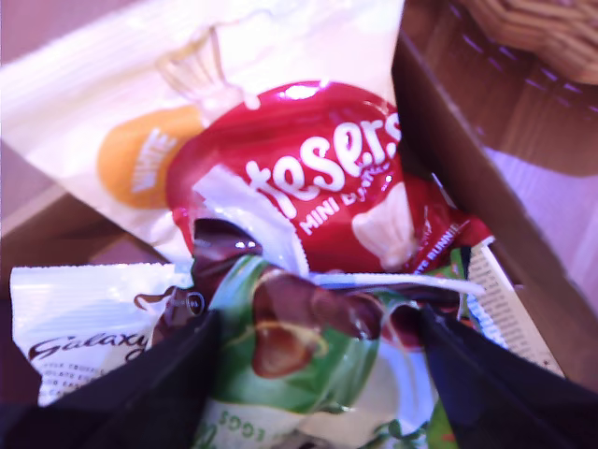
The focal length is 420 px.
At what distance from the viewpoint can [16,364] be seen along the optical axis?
6.85 inches

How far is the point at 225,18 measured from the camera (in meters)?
0.106

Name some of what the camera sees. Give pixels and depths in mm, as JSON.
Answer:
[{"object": "green bag", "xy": [308, 374], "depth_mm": 106}, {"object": "red bag", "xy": [328, 179], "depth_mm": 133}]

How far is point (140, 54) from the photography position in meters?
0.107

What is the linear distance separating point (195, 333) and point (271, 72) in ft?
0.240

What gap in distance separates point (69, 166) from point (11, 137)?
0.015 m

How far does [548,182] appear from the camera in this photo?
18.2cm

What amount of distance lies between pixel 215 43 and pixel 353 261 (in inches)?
3.20

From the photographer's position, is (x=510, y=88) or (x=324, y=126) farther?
(x=510, y=88)

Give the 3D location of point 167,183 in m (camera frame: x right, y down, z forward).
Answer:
(-0.044, -0.015, 0.136)

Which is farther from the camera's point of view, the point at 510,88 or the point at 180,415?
the point at 510,88

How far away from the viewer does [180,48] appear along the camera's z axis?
0.356 ft

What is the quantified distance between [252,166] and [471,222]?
95 mm

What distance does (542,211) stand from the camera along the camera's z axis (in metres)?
0.182

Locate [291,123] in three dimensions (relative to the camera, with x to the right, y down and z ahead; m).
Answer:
(-0.004, -0.032, 0.125)

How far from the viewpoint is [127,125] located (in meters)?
0.119

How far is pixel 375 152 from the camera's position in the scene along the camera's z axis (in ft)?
0.433
